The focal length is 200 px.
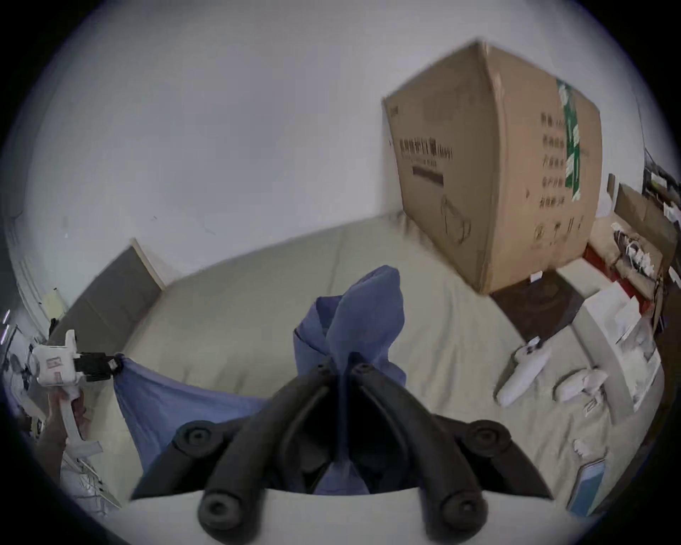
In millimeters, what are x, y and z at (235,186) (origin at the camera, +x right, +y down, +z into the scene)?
(-464, -382, 762)

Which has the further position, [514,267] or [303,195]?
[303,195]

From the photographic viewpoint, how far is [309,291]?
0.551 m

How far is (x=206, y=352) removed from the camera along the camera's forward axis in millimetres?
442

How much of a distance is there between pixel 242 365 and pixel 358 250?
0.488 m

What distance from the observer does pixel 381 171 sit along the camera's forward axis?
0.777 meters

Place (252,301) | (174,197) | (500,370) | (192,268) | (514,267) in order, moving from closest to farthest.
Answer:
1. (500,370)
2. (514,267)
3. (252,301)
4. (174,197)
5. (192,268)

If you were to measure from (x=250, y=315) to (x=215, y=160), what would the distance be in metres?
0.697

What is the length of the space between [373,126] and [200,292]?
3.288 feet

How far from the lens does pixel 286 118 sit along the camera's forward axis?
623 mm

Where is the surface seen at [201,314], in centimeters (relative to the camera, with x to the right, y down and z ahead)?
(-48.9, 14.8, 59.3)

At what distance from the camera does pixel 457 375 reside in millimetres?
273

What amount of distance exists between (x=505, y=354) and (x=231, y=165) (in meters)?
1.076

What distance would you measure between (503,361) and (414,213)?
0.609 metres

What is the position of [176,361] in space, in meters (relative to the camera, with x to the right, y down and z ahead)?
(-0.494, 0.266, 0.433)

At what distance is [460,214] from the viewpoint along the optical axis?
0.403 meters

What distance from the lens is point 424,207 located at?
2.010ft

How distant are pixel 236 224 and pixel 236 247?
0.431 feet

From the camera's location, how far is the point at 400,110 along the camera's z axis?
50.7 centimetres

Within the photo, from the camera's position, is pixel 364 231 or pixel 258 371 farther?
pixel 364 231

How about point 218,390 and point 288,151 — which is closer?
point 218,390

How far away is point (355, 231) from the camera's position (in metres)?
0.794

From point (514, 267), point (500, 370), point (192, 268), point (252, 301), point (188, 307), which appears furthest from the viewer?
point (192, 268)
